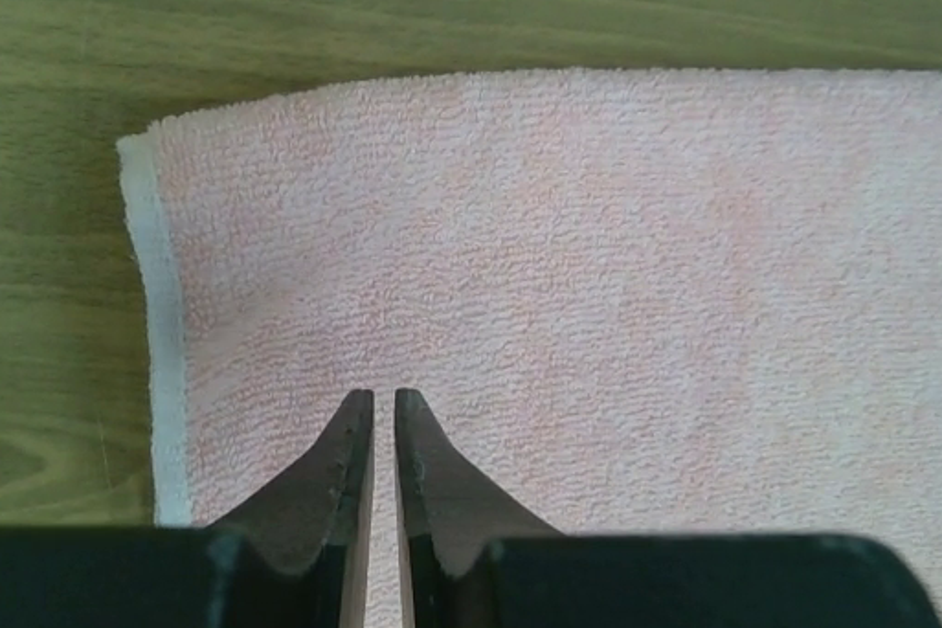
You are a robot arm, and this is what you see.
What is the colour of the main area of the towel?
The main area of the towel is pale pink.
Within 3 centimeters, is the end effector aimed at the spot near (x=164, y=410)? True or false?
false
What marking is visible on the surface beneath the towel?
The surface bears a wood-grain pattern.
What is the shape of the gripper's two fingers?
The fingers are angular and taper towards narrow, blunt tips.
